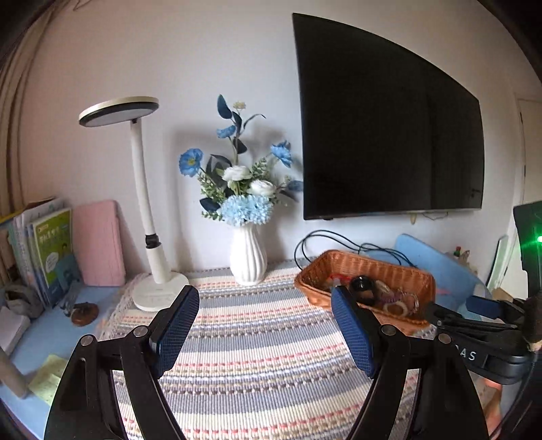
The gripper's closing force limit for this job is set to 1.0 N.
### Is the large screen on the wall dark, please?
Yes, the large screen is dark.

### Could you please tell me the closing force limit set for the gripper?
It is 1.0 N.

### Let me know the depth of point x=221, y=222. Answer in m. Just the number.
0.559

### Tell me how far into the scene the pink folder at pixel x=98, y=244 sits, measured from the camera. Answer in m. Just the number.
0.475

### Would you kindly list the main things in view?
I can see a white lamp, a white vase of flowers, a basket holding small items, a large dark screen, books, a patterned cloth and black gripper parts.

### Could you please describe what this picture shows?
A robot's wrist or gripper camera looks over a table with a patterned cloth, where a lamp, a vase of flowers and a basket of items sit below a dark screen on the wall.

